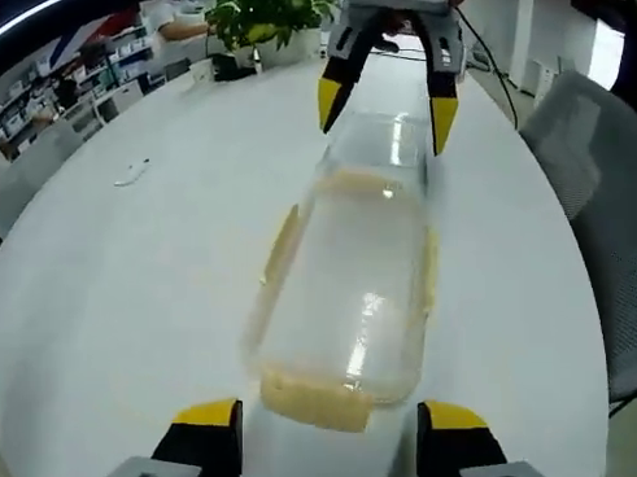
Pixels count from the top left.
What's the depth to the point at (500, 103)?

Estimated at 275.8 cm.

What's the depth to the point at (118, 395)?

Estimated at 14.0 cm.

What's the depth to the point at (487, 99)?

Estimated at 46.8 cm.

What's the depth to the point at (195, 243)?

Estimated at 23.1 cm.

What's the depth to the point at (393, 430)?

Estimated at 12.0 cm.

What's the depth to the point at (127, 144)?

Estimated at 47.1 cm.

